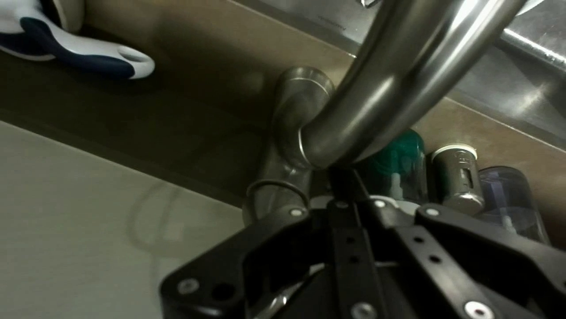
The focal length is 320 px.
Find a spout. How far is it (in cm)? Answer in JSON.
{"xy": [380, 97], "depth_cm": 11.2}
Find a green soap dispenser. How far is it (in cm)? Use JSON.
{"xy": [404, 155], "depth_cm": 34.8}
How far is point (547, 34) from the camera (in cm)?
44.8
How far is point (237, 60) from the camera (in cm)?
33.2
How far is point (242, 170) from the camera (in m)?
0.362
